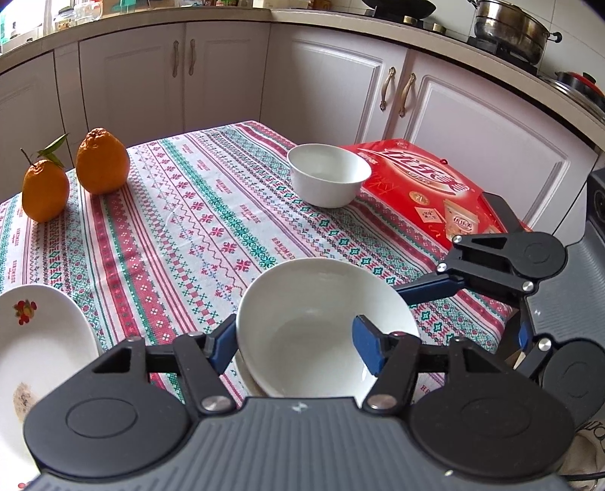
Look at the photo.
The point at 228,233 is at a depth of 30.8 cm.
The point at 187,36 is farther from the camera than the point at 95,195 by 39.7 cm.
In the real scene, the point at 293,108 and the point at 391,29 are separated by 55.2 cm, point to point.
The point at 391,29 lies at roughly 56.1 cm from the camera.
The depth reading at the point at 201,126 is 103.8 cm.
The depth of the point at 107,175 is 30.0 cm.
